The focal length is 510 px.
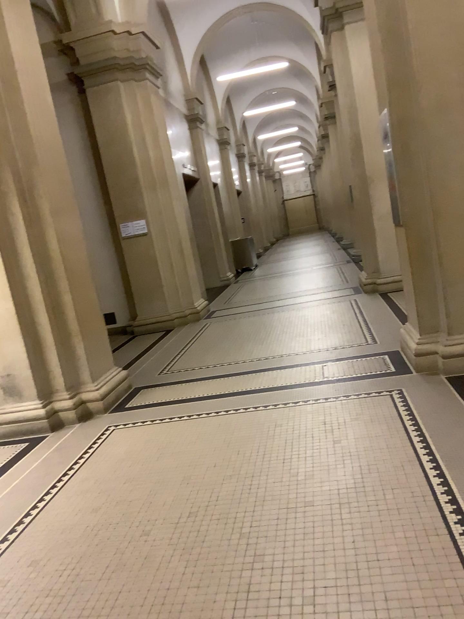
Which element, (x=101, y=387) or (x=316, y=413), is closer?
(x=316, y=413)

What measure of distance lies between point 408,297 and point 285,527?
8.12ft

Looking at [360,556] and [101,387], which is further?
[101,387]

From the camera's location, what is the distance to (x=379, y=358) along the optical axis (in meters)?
4.59

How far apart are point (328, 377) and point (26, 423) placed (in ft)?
8.79

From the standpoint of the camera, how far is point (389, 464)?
2.80 m

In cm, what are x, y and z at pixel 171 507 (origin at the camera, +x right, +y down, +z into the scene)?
(-32, 111, 279)

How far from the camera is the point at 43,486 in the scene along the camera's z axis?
3359 millimetres

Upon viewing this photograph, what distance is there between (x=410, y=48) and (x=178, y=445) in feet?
11.0

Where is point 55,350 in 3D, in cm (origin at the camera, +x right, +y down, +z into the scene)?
(-157, 43, 460)

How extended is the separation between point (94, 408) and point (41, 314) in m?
0.98

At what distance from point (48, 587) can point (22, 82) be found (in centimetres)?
389

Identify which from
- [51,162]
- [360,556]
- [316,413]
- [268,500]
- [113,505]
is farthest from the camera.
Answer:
[51,162]

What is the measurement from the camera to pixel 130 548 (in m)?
2.48

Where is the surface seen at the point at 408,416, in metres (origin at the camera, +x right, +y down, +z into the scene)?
(1.16, 0.74, 3.36)

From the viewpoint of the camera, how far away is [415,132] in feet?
12.5

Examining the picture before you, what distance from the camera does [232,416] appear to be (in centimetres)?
401

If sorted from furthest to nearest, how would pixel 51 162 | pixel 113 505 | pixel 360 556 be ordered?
pixel 51 162
pixel 113 505
pixel 360 556

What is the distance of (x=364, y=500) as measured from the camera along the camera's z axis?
2.51 meters

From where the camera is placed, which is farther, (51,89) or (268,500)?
(51,89)

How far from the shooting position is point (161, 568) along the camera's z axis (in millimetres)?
2289

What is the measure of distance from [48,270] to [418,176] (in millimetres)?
3190

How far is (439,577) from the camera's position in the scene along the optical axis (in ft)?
6.33
